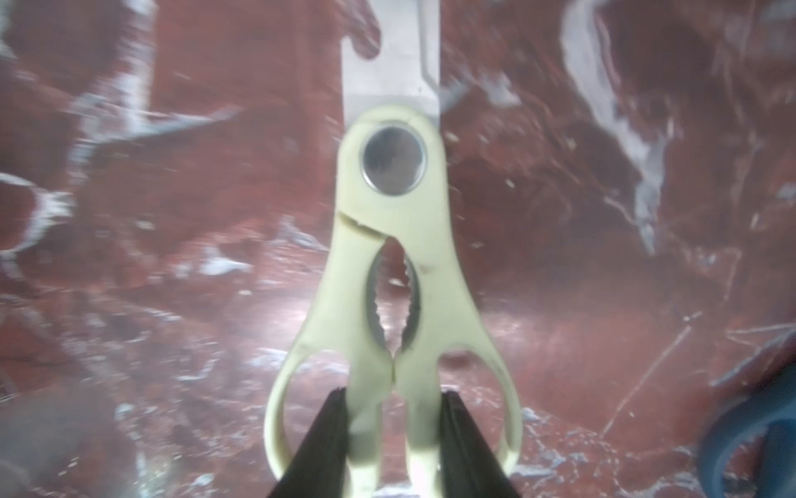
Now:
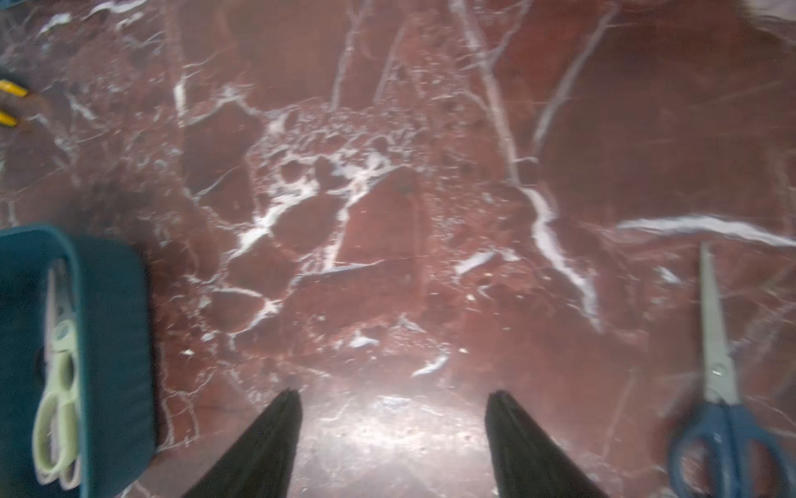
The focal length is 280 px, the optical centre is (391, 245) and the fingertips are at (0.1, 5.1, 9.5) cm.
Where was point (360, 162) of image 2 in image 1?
out of view
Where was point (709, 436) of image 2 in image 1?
[794, 422]
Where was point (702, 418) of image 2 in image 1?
[795, 397]
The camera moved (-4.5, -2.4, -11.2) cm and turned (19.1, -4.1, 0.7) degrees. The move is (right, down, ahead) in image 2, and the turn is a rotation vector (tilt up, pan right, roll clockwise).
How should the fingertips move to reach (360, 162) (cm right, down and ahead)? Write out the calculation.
In image 1: out of view, so can't triangulate
Estimated depth ≈ 25.1 cm
Right of the camera ≈ -2.7 cm
Down from the camera ≈ -6.9 cm
From the fingertips = (right, down, depth) − fingertips = (-2.7, -6.9, 25.1) − (0.1, 5.1, 9.5) = (-2.8, -12.0, 15.6) cm
Between the fingers? no
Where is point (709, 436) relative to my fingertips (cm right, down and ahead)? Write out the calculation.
In image 1: (794, 422)
Lens distortion: small
With the camera's turn undone = (794, 422) rotated by (-19.1, 4.1, -0.7) degrees = (1053, 636)
Disparity in x = 1053 − 709 = 344 px
Pixels from centre = 1053 − 391 = 662 px
Depth = (focal length × move right − pixels from centre × move ahead) / disparity = (280 × (-4.5) − 662 × (-11.2)) / 344 = (-1260 − (-7414.4)) / 344 = 6154.4 / 344 = 17.9 cm
Right of the camera ≈ 20.4 cm
Down from the camera ≈ 11.4 cm
From the fingertips = (right, down, depth) − fingertips = (20.4, 11.4, 17.9) − (0.1, 5.1, 9.5) = (20.3, 6.3, 8.4) cm
Between the fingers? no
